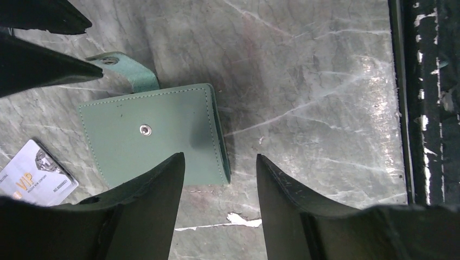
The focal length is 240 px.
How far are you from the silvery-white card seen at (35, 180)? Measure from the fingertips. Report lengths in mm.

~205 millimeters

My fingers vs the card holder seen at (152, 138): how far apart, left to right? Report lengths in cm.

5.0 centimeters left

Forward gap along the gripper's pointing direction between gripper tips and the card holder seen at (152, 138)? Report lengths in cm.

~2.2 centimeters

